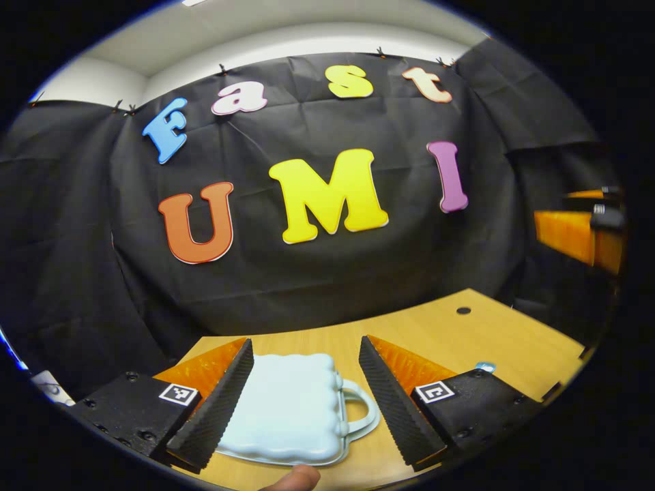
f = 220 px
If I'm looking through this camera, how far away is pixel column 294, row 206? 65.2 centimeters
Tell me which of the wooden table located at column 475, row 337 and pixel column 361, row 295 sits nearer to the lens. The wooden table located at column 475, row 337
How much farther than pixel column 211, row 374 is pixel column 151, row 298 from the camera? 56.1 centimeters
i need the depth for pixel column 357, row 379 40.0 centimeters
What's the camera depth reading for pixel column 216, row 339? 64.9 centimeters
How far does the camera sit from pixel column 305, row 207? 65.4 centimeters
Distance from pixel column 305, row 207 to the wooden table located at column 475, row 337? 65.4 centimeters
